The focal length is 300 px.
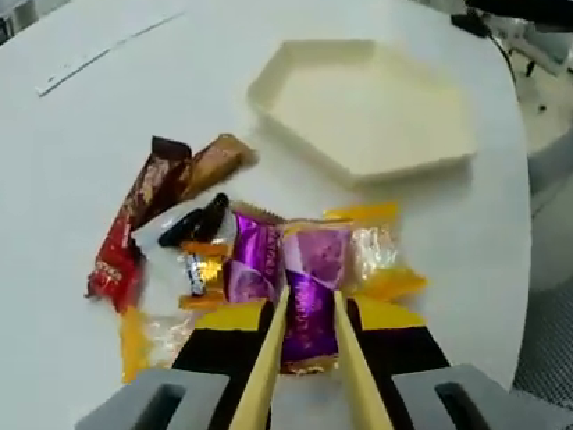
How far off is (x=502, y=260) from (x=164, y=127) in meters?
0.310

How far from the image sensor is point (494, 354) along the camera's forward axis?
14.6 cm

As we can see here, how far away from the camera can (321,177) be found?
22.0cm

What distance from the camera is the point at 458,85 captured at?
31.6cm

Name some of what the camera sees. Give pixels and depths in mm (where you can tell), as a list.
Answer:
- yellow candy (380,255): 168 mm
- empty hexagonal container (367,107): 265 mm
- purple candy (313,288): 138 mm
- white table (6,166)

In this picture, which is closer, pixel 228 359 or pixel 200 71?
pixel 228 359

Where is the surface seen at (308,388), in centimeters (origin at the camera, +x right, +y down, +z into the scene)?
(1.0, 9.7, 14.2)

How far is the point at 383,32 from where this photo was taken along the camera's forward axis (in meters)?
0.389

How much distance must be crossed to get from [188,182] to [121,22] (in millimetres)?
455

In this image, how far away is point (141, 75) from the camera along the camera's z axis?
0.293 m

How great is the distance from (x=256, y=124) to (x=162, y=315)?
0.174 metres

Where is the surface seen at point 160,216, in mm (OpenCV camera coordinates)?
(-81, 3, 178)

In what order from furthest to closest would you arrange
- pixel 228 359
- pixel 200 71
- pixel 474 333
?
pixel 200 71 > pixel 474 333 > pixel 228 359

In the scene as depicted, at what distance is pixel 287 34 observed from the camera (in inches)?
14.17

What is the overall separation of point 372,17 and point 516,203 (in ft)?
1.368

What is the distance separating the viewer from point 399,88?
0.288 m

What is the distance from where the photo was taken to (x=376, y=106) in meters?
0.267

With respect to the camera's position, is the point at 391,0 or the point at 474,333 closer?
the point at 474,333
